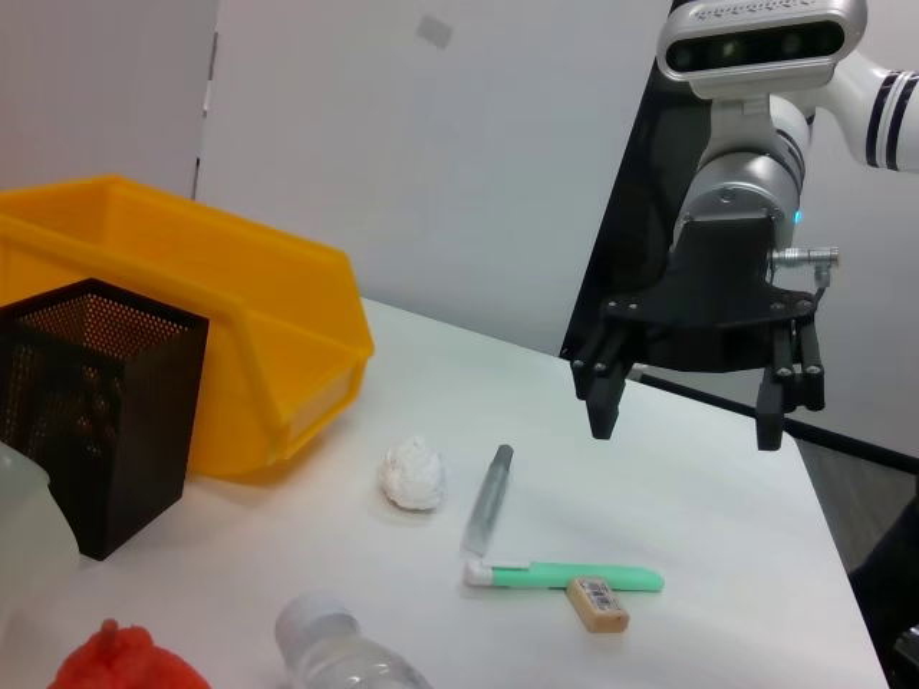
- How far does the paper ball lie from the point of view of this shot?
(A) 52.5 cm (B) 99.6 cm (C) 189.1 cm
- A
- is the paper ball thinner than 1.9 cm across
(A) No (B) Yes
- A
